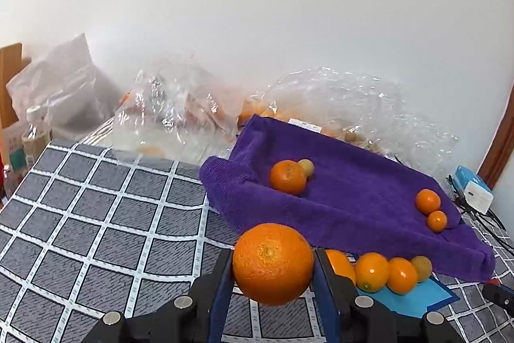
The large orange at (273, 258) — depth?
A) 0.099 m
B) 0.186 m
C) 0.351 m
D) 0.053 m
A)
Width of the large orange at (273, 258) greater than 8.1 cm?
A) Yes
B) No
B)
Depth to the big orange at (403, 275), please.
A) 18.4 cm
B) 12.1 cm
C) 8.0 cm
A)
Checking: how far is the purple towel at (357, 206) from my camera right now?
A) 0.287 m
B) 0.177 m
A)
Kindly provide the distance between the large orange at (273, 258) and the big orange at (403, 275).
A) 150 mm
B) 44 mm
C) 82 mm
A)
